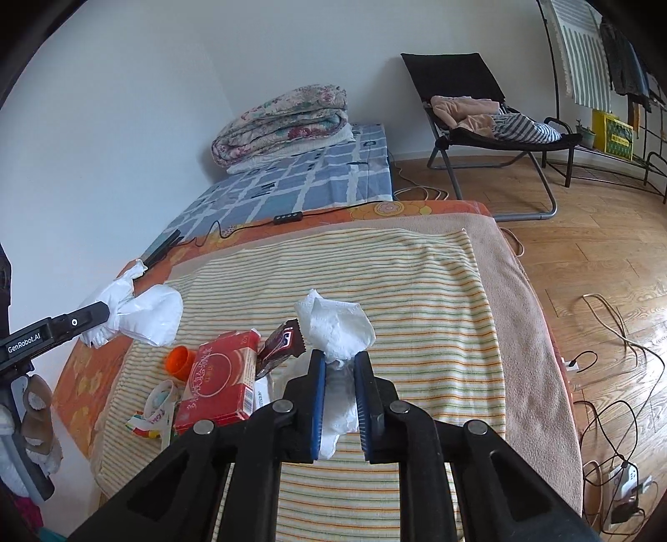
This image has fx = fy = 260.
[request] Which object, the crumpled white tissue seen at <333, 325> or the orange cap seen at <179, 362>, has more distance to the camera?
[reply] the orange cap
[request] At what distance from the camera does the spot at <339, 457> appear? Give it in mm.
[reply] roughly 194 mm
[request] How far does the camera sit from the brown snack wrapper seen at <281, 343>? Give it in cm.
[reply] roughly 24.2 cm
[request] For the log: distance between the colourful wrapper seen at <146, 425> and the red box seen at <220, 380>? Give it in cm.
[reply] roughly 16.6 cm
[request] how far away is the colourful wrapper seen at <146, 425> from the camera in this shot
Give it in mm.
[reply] roughly 233 mm
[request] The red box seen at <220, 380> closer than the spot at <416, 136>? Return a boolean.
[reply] true
